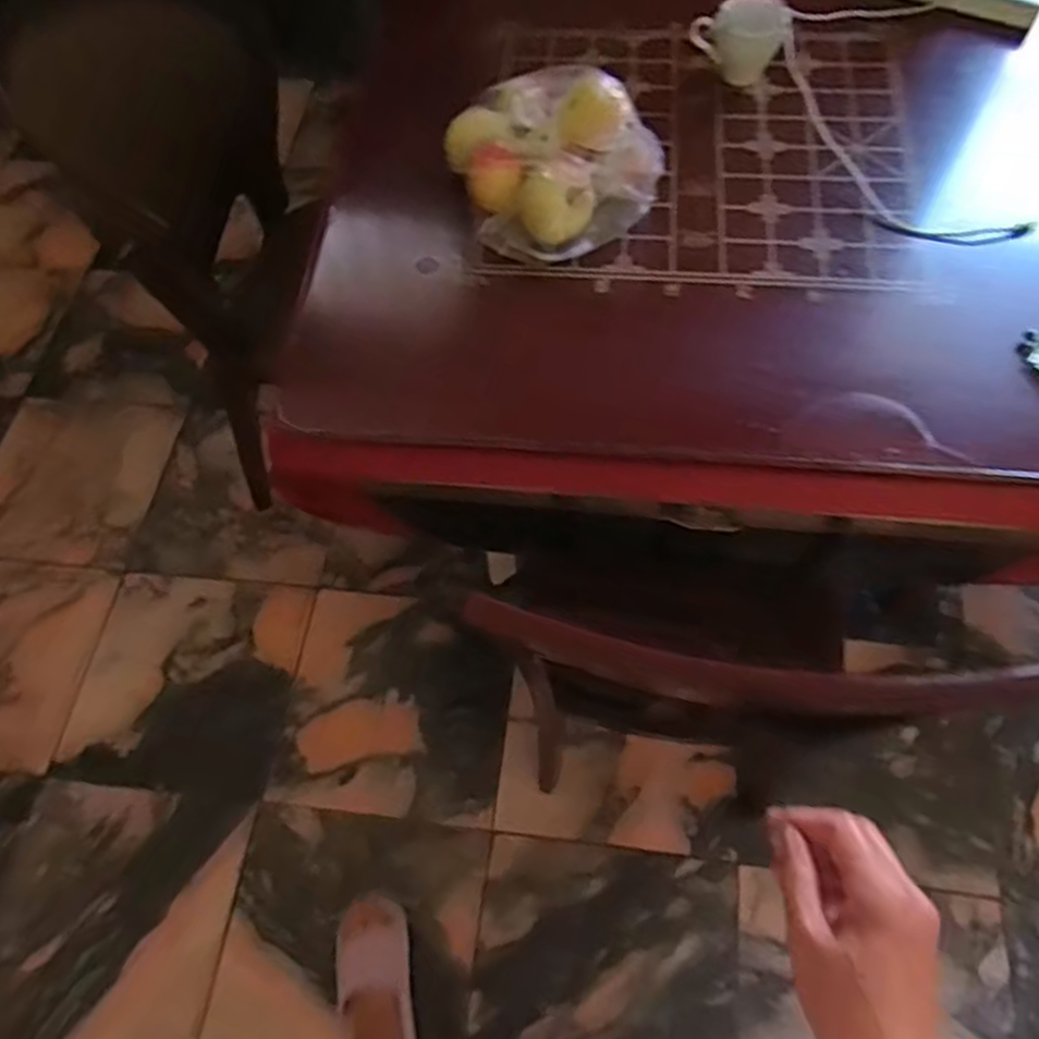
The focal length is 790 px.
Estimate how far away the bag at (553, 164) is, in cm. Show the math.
Endpoints: (479, 232), (664, 153)
True size ≈ 23.5 cm
Size in the image = √((664 - 479)² + (232 - 153)²) = 201 px
Distance = focal length · true size / size in the image = 790 · 23.5 / 201 = 92.4 cm
